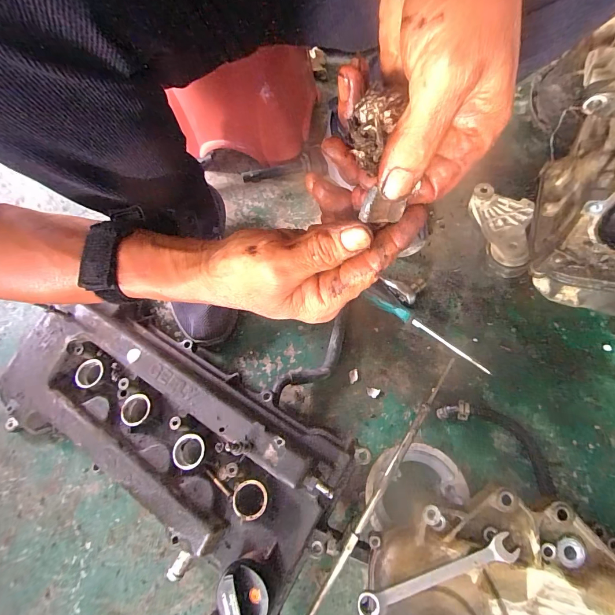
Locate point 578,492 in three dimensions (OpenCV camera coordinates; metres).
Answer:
(0.332, 0.226, 0.390)

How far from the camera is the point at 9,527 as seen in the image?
0.43 meters

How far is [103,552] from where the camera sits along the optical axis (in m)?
0.42

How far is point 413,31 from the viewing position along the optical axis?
133mm

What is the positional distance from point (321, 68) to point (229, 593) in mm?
846

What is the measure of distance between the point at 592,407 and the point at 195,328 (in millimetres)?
551

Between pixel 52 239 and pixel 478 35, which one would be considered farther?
pixel 52 239

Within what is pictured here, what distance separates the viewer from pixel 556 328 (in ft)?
1.54

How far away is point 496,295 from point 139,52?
505 mm

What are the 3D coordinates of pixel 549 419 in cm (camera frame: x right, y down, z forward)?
(32.1, 14.8, 42.6)

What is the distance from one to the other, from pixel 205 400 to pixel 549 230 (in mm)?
463

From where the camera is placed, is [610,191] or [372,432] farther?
[372,432]

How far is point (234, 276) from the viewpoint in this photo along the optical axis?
19.4cm

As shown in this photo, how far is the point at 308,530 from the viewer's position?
1.131 feet

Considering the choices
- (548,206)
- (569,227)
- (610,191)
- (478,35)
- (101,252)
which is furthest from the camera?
(548,206)

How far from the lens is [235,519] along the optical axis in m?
0.35

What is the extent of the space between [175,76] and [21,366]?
15.77 inches

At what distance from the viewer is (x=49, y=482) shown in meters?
0.45

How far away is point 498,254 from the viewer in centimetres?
48.5

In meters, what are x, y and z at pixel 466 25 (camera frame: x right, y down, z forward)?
(0.060, -0.106, 0.124)

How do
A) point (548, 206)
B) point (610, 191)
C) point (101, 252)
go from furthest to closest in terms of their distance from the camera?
point (548, 206) > point (610, 191) > point (101, 252)

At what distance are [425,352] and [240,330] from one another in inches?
10.92

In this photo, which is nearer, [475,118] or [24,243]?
[475,118]
